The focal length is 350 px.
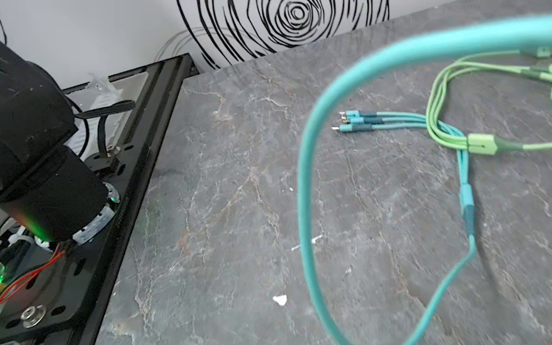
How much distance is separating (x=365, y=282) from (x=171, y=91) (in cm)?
39.8

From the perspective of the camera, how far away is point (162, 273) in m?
0.303

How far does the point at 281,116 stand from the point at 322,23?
24.1cm

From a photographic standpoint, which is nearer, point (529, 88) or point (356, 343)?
point (356, 343)

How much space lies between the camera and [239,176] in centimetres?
35.3

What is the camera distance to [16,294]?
32.5 centimetres

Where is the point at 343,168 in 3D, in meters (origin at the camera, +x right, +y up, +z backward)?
(0.062, 0.003, -0.309)

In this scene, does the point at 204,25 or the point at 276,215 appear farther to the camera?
the point at 204,25

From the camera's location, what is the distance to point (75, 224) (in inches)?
13.24

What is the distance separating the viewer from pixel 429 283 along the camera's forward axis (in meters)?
0.211

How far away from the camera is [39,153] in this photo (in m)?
0.303

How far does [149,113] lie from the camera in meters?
0.499

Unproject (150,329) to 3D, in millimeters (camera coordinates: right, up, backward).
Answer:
(-84, -103, -272)

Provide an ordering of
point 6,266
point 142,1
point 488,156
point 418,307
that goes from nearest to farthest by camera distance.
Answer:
point 418,307, point 488,156, point 6,266, point 142,1

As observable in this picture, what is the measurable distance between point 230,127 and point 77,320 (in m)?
0.213

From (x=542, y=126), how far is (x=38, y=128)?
394 millimetres

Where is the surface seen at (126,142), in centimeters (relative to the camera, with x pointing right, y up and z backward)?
(-16.8, 3.3, -46.3)

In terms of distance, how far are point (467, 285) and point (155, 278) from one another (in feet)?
0.771

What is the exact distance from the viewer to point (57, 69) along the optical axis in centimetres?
62.6

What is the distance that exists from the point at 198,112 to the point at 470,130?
1.052 feet

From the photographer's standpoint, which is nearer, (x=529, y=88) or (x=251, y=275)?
(x=251, y=275)

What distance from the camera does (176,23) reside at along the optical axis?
575mm

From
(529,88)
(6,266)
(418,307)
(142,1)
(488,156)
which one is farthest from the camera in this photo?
(142,1)
